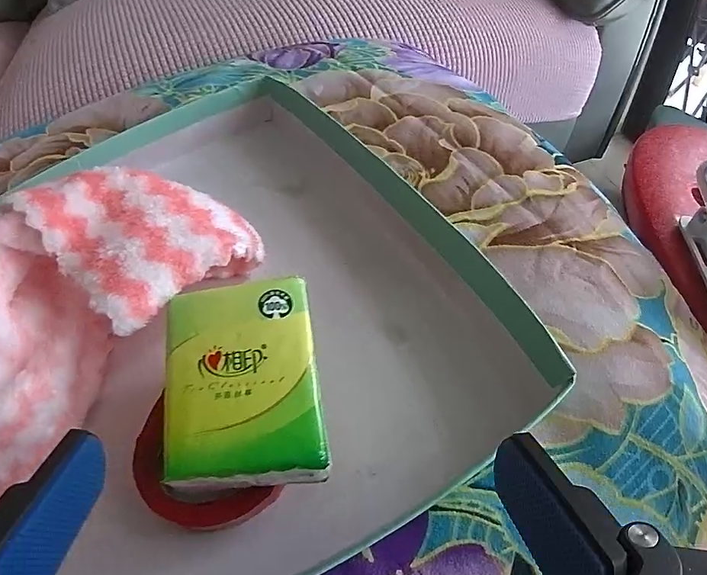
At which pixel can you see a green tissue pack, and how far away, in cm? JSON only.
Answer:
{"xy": [245, 380], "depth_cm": 12.8}

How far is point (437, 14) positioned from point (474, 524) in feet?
1.568

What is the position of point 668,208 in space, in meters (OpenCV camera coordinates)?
(0.209, -0.052, 0.255)

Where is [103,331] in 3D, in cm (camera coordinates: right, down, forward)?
(-9.6, 1.7, 16.3)

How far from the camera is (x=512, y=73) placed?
49.4 cm

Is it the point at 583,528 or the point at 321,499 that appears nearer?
the point at 583,528

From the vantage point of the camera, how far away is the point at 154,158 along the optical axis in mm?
237

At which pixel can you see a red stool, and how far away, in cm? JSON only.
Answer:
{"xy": [668, 181], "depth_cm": 27.4}

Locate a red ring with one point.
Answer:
(214, 509)

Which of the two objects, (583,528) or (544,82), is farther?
(544,82)

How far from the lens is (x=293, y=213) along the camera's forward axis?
0.218 meters

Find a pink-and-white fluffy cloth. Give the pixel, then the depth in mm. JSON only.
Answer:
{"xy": [43, 308], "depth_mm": 148}

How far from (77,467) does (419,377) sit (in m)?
0.120

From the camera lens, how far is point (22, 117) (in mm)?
335

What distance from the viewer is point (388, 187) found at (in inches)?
7.95

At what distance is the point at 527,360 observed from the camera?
0.546 ft

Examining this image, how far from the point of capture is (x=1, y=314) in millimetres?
129

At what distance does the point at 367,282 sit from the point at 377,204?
0.040 metres

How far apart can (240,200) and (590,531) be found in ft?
0.665

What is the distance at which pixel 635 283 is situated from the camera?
0.194 m

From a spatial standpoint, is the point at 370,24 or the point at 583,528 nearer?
the point at 583,528
